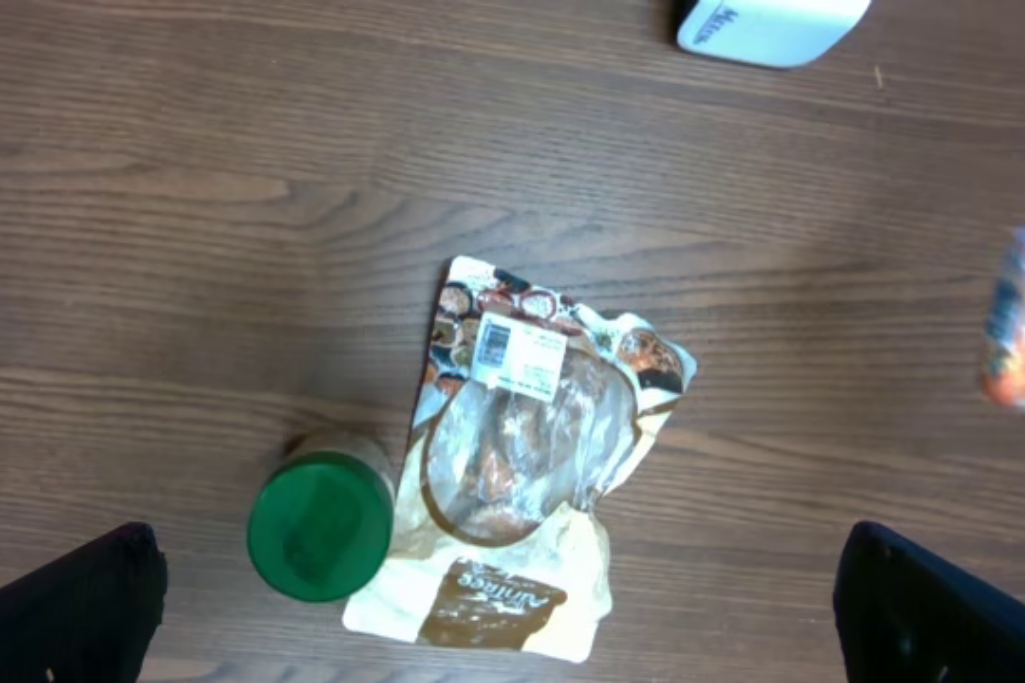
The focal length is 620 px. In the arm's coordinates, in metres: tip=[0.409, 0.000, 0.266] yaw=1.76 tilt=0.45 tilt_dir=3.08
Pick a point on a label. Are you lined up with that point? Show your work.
Label: pixel (522, 350)
Where the gripper would land: (411, 390)
Error right in the picture ≈ 0.060 m
Error up in the picture ≈ 0.025 m
Picture right, in the arm's axes = (cos(yaw), sin(yaw)) = (cos(1.76), sin(1.76)) = (-0.188, 0.982)
Picture up, in the arm's axes = (-sin(yaw), cos(yaw)) = (-0.982, -0.188)
Move = error right * picture right + error up * picture up = 0.060 * (-0.188, 0.982) + 0.025 * (-0.982, -0.188) = (-0.036, 0.054) m
New position = tip + move = (0.409, 0.000) + (-0.036, 0.054) = (0.373, 0.054) m
Length of the move = sqrt((-0.036)^2 + 0.054^2) = 0.065 m
Lined up (within 0.02 m)? 0.065 >= 0.02, so no
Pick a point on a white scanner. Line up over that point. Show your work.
White scanner: pixel (758, 31)
Where the gripper would land: (411, 390)
Error right in the picture ≈ 0.191 m
Error up in the picture ≈ 0.206 m
Picture right, in the arm's axes = (cos(yaw), sin(yaw)) = (cos(1.76), sin(1.76)) = (-0.188, 0.982)
Picture up, in the arm's axes = (-sin(yaw), cos(yaw)) = (-0.982, -0.188)
Move = error right * picture right + error up * picture up = 0.191 * (-0.188, 0.982) + 0.206 * (-0.982, -0.188) = (-0.238, 0.149) m
New position = tip + move = (0.409, 0.000) + (-0.238, 0.149) = (0.171, 0.149) m
Length of the move = sqrt((-0.238)^2 + 0.149^2) = 0.281 m
Lined up before moving (within 0.02 m)? 0.281 >= 0.02, so no
